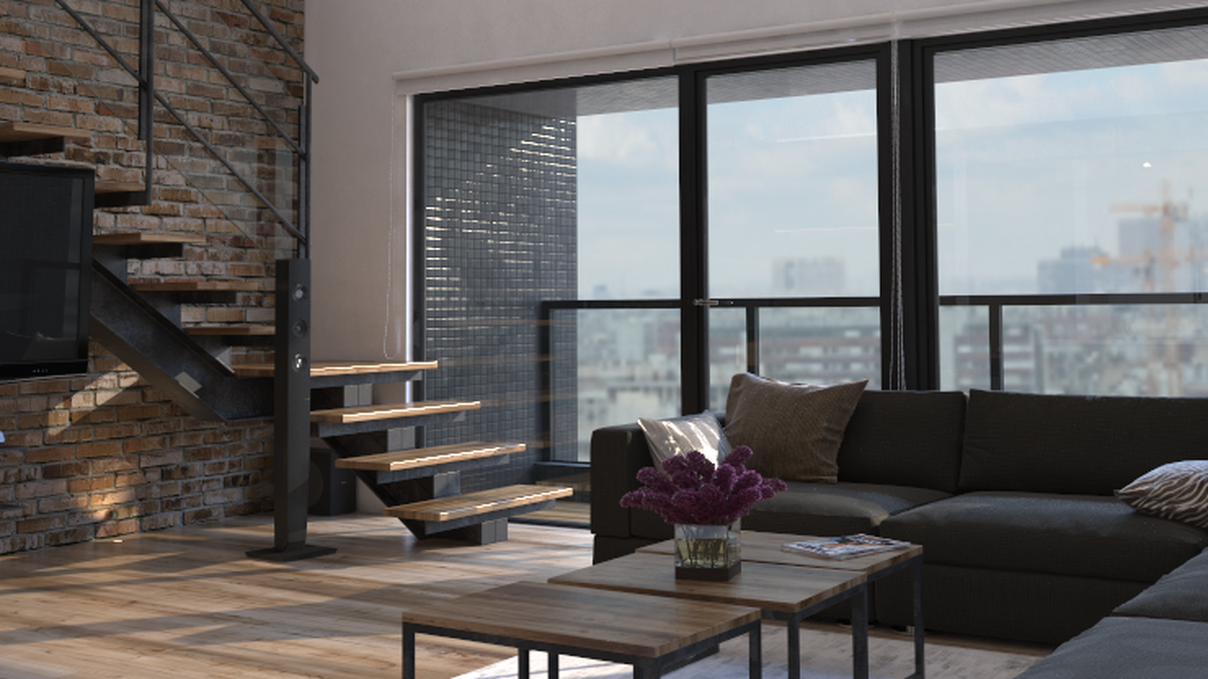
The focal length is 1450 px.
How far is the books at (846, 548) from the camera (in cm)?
380.3
